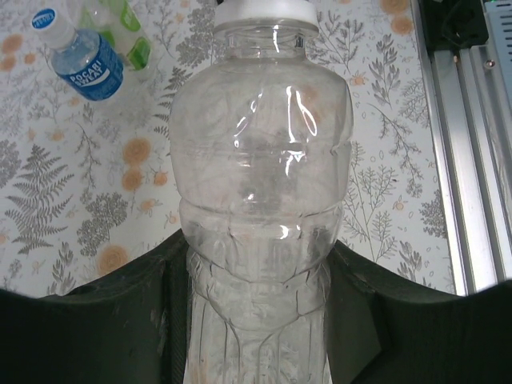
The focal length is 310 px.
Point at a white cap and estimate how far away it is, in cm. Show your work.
Location: (56, 32)
Endpoints: (41, 40), (63, 18)
Size in the image = sqrt((63 - 41)^2 + (40 - 18)^2) = 31 px
True size: about 3.0 cm
Depth = focal length * true size / size in the image = 310 * 3.0 / 31 = 30.0 cm
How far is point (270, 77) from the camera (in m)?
0.080
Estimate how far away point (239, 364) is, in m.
0.092
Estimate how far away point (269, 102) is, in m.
0.080
